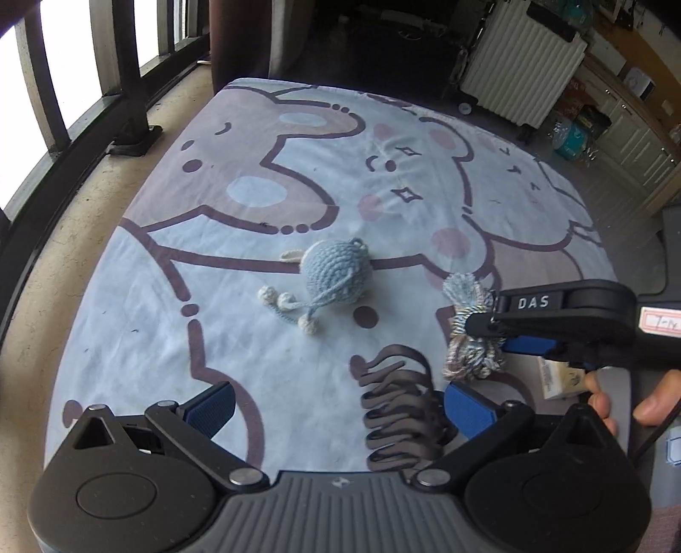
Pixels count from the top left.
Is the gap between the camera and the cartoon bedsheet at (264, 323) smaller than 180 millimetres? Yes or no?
No
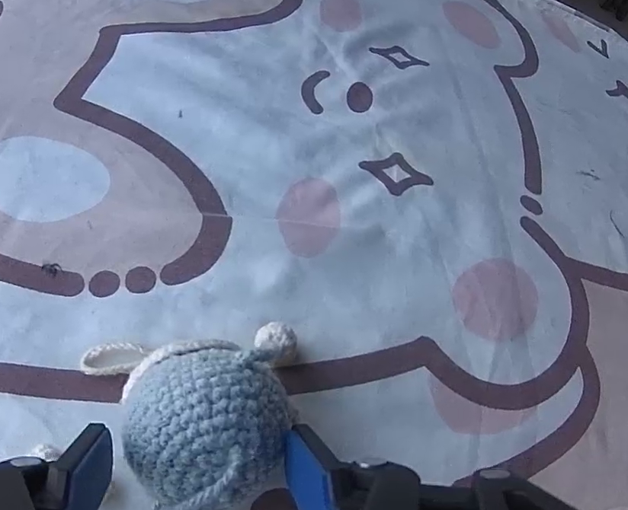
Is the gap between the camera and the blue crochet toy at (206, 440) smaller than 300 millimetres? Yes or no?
Yes
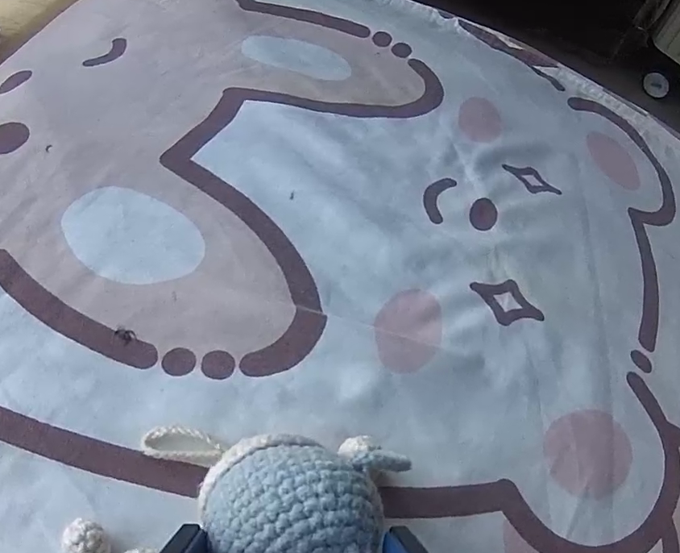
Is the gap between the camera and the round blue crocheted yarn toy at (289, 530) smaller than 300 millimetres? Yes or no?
Yes
